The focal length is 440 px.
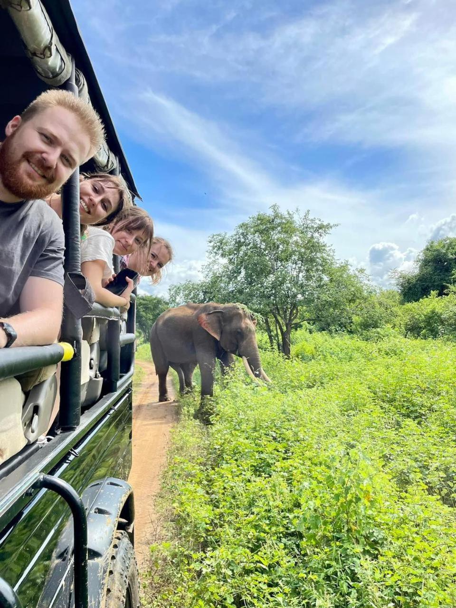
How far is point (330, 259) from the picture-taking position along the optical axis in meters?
14.8

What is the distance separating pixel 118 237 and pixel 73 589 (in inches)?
86.5

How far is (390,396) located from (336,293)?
7.96m

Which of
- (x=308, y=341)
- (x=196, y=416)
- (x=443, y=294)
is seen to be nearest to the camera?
(x=196, y=416)

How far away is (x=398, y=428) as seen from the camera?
5.52 metres

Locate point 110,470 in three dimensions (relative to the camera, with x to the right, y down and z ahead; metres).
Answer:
(-0.63, 0.89, 2.32)

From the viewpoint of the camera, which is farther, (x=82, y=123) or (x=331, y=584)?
(x=331, y=584)

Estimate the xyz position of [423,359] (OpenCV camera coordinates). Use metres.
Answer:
(3.78, 1.08, 8.41)

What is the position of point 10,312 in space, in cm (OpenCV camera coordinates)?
(-79, 3, 158)

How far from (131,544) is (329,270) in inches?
514

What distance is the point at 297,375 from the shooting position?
907cm

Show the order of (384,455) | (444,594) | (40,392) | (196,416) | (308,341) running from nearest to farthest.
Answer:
(40,392) → (444,594) → (384,455) → (196,416) → (308,341)

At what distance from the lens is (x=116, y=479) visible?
2.19 metres

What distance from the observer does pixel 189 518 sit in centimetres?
384

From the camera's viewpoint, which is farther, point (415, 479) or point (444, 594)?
point (415, 479)

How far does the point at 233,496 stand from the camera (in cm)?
396

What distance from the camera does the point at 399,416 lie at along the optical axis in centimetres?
582

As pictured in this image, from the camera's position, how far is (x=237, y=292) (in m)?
14.8

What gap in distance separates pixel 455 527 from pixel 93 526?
2609 millimetres

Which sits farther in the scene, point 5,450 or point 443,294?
point 443,294

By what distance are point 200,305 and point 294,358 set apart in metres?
3.02

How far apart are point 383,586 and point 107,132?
332 cm

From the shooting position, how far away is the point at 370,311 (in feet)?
52.0
